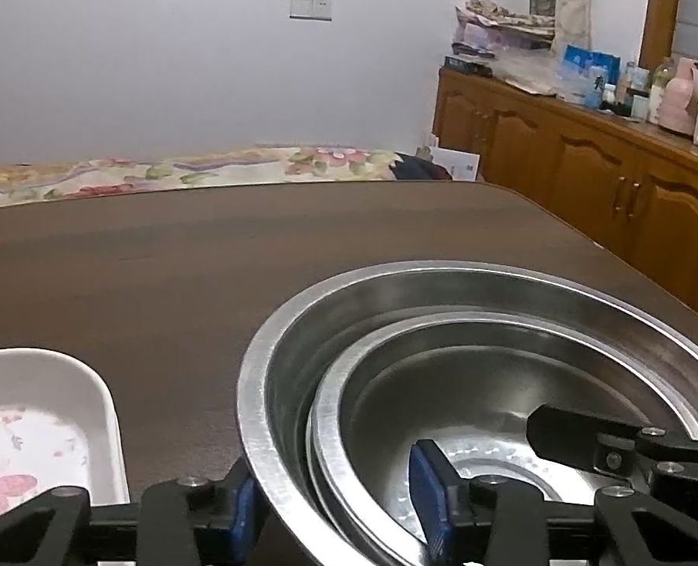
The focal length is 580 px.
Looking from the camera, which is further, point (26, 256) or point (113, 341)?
point (26, 256)

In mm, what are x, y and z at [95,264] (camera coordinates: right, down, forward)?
(-144, -12, 308)

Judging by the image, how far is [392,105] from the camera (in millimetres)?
2267

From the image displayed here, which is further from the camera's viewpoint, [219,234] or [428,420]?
[219,234]

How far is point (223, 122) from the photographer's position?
6.794 ft

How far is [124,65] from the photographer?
1.84 m

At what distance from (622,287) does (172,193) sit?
333 mm

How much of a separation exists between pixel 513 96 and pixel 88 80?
4.810 feet

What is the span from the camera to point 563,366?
0.21 meters

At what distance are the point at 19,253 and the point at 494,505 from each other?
0.32 metres

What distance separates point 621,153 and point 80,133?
176.9 cm

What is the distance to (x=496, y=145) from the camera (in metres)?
1.95

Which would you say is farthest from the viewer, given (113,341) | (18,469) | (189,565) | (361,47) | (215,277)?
(361,47)

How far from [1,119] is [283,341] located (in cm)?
209.4

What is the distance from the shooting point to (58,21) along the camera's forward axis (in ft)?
5.49

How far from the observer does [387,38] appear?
2125 millimetres

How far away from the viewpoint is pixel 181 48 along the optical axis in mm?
1891

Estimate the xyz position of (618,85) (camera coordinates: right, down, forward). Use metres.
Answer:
(0.891, -0.671, 1.702)

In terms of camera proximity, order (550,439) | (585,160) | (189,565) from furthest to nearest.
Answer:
(585,160) > (550,439) > (189,565)

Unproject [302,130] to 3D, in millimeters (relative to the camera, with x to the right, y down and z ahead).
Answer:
(-180, -594, 2194)

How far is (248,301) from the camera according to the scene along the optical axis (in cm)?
29.0

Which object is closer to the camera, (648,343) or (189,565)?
(189,565)

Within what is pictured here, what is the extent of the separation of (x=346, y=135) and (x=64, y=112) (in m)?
1.09
